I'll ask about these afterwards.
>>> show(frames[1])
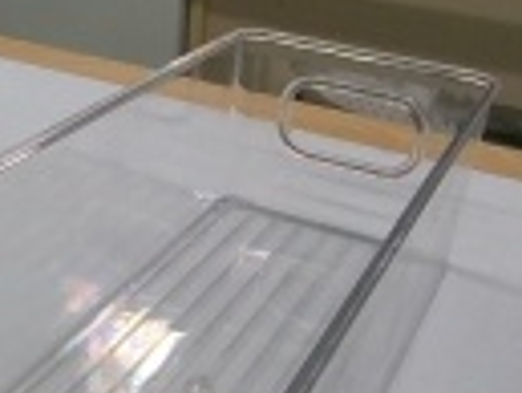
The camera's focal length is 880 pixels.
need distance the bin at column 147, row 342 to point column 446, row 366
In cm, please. ~9.4 centimetres.
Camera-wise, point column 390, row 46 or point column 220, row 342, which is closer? Point column 220, row 342.
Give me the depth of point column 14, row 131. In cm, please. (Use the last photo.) ~41.6 centimetres.
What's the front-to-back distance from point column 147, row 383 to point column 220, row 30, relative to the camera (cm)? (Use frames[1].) ~135.6 centimetres.
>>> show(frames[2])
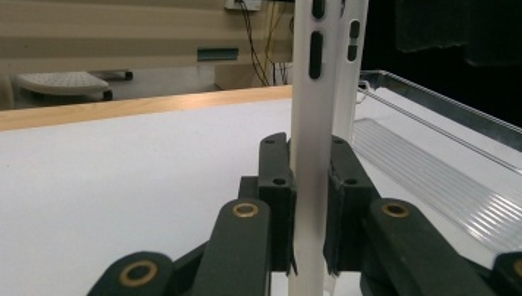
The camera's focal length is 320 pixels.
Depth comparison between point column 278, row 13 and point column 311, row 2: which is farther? Point column 278, row 13.
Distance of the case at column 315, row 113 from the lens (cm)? ~6.7 centimetres.
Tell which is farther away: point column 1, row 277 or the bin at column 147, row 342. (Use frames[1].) The bin at column 147, row 342.
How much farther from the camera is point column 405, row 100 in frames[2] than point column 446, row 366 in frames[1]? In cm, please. 12.7 centimetres.
